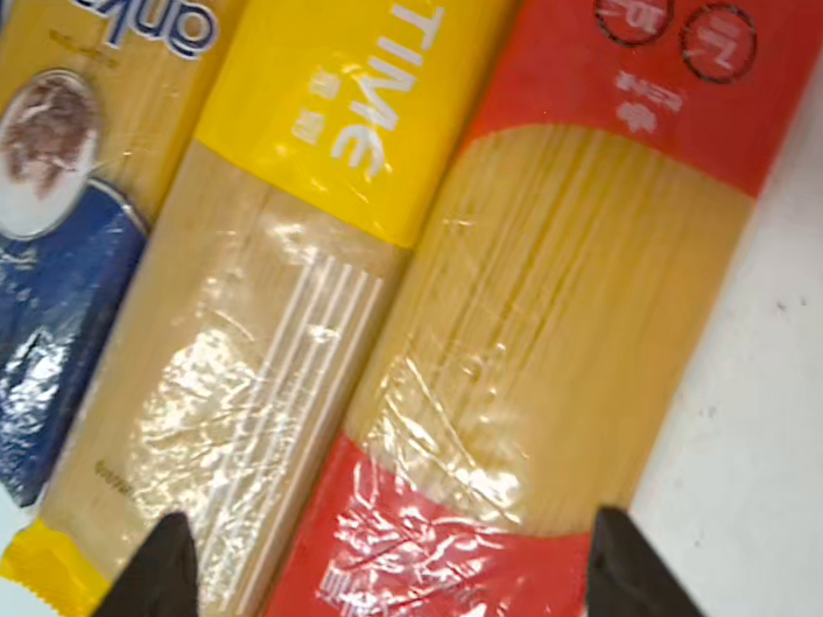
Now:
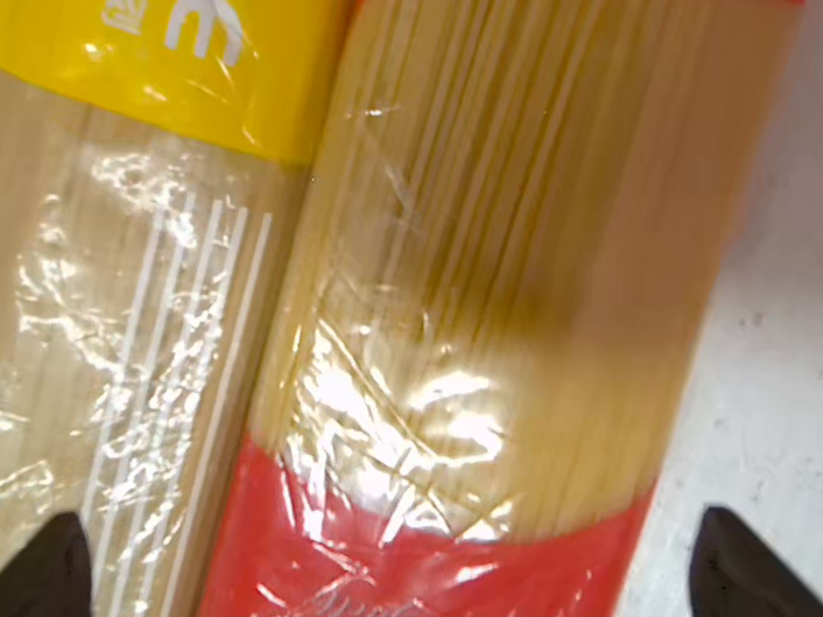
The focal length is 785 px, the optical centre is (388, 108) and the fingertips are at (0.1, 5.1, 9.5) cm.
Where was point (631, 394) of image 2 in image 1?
[615, 447]
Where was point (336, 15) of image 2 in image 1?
[446, 155]
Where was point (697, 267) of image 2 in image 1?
[671, 366]
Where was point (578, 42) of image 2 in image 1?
[605, 200]
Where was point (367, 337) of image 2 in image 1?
[439, 374]
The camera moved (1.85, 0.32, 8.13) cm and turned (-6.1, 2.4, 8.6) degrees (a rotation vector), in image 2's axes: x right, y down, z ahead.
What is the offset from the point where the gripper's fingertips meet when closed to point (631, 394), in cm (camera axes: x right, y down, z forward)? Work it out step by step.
In image 1: (615, 447)
Lens distortion: small, but non-square pixels can throw off triangulation
Depth by eye ≈ 15.6 cm
Right of the camera ≈ 4.8 cm
Down from the camera ≈ 5.3 cm
Offset = (right, down, depth) − fingertips = (4.8, 5.3, 15.6) − (0.1, 5.1, 9.5) = (4.7, 0.2, 6.1) cm
Would closing now pinch that exact spot? no
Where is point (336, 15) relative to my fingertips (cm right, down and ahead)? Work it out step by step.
In image 1: (446, 155)
Lens distortion: small
Corrected for the turn = (446, 155) rotated by (6.1, -2.4, -8.6) degrees = (413, 65)
Parallax in x = 413 − 336 = 77 px
Pixels from centre = 413 − 388 = 25 px
Depth = (focal length × move right − pixels from centre × move ahead) ÷ parallax = (785 × 1.85 − 25 × 8.13) ÷ 77 = (1452.25 − 203.25) ÷ 77 = 1249 ÷ 77 = 16.2 cm
Right of the camera = (x − centre x) × depth ÷ focal length = (336 − 388) × 16.2 ÷ 785 = -1.1 cm
Down from the camera = (y − centre y) × depth ÷ focal length = (15 − 108) × 16.2 ÷ 785 = -1.9 cm
Offset = (right, down, depth) − fingertips = (-1.1, -1.9, 16.2) − (0.1, 5.1, 9.5) = (-1.2, -7.0, 6.7) cm
Would closing now pinch that exact spot? no
